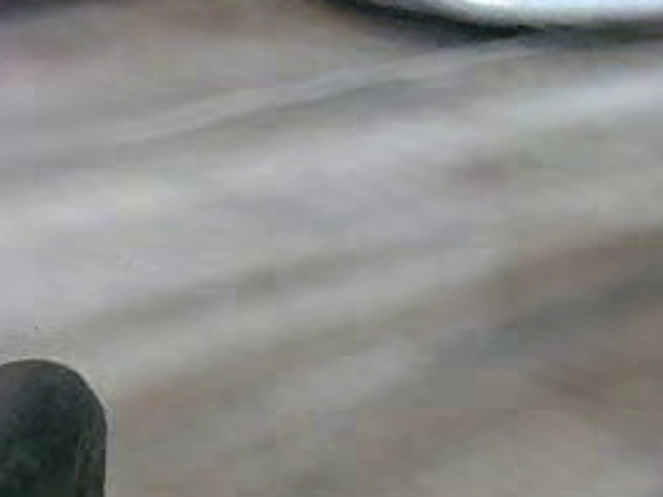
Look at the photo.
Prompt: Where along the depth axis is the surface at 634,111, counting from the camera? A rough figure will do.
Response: 39 cm

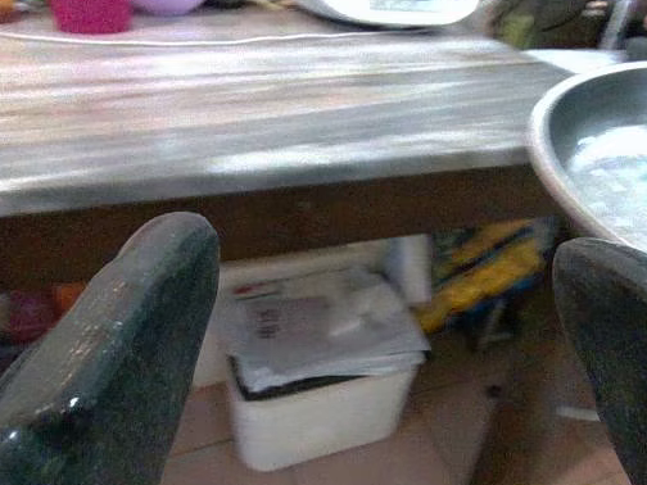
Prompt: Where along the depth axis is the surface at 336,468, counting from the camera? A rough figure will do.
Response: 94 cm

